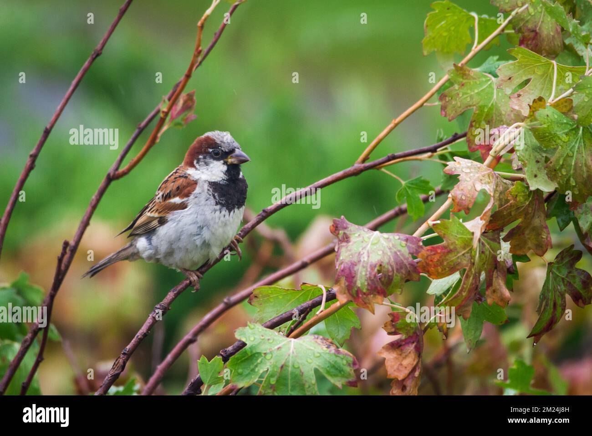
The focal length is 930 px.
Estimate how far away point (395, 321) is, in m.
0.620
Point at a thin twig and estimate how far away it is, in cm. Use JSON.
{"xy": [433, 90], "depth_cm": 72.2}
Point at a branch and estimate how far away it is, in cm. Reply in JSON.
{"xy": [248, 230], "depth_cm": 72.0}
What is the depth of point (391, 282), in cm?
60.4
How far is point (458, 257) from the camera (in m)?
0.600
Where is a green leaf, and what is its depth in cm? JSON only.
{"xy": [289, 362], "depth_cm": 59.1}
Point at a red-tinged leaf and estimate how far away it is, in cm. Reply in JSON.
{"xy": [467, 260], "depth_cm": 59.9}
